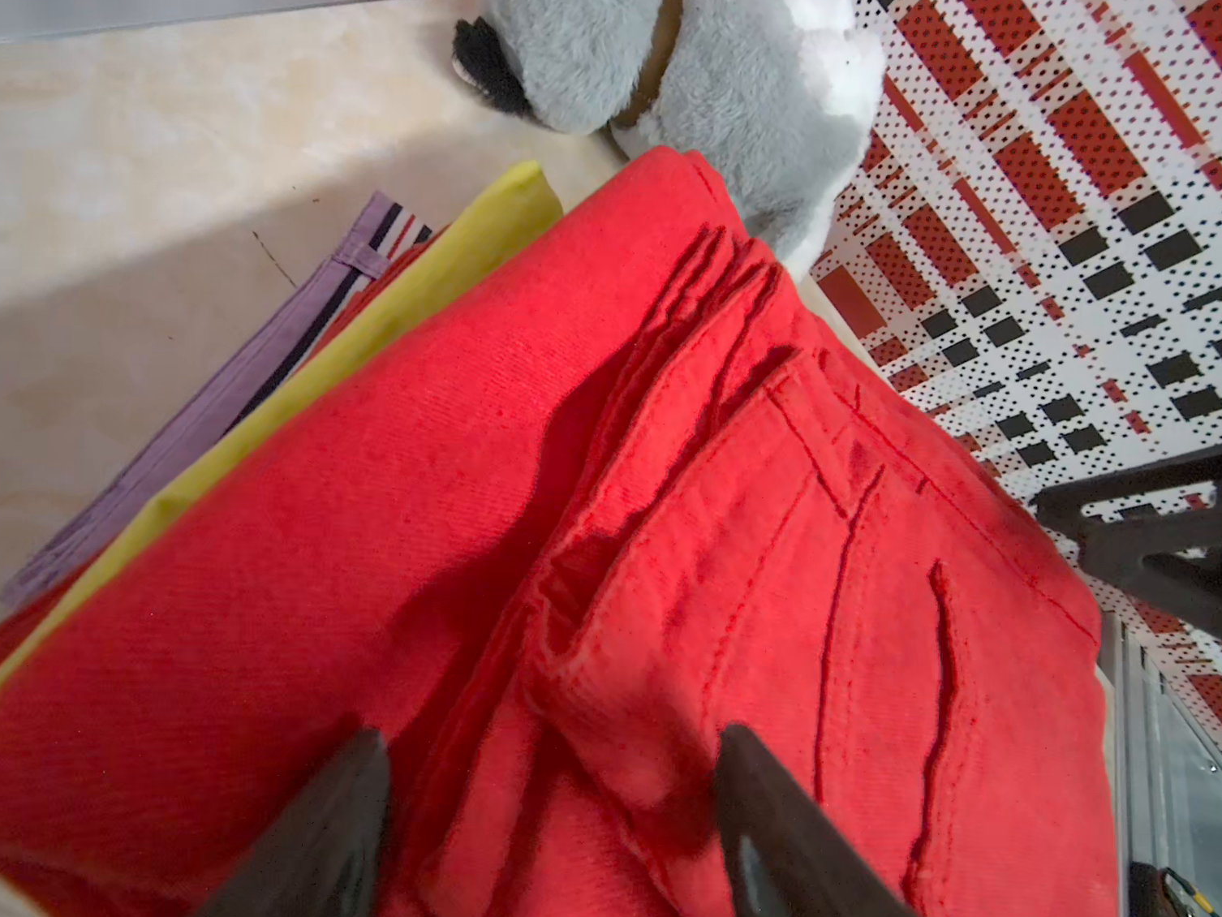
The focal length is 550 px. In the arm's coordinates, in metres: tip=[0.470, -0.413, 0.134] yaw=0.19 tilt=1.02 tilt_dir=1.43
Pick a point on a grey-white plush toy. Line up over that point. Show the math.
Grey-white plush toy: at (722, 61)
Where the gripper would land: (544, 754)
Gap right in the image ~ 0.112 m
Gap up in the image ~ 0.304 m
Image right, in the arm's axes = (cos(yaw), sin(yaw)) = (cos(0.19), sin(0.19)) = (0.982, 0.189)
Image up, in the arm's axes = (-sin(yaw), cos(yaw)) = (-0.189, 0.982)
Move = gap right * image right + gap up * image up = 0.112 * (0.982, 0.189) + 0.304 * (-0.189, 0.982) = (0.053, 0.320) m
New position = tip + move = (0.470, -0.413) + (0.053, 0.320) = (0.523, -0.093) m
Distance to move = sqrt(0.053**2 + 0.320**2) = 0.324 m
Lined up before the move (within 0.02 m)? 0.324 >= 0.02, so no
